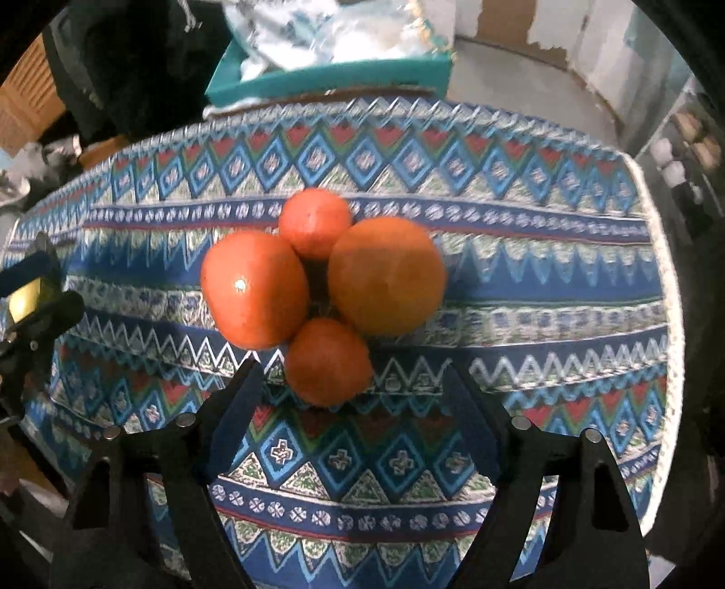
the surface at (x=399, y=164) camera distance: 0.192 m
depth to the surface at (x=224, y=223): 0.197 m
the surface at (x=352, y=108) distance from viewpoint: 0.192 m
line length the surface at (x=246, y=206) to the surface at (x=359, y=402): 0.163 m
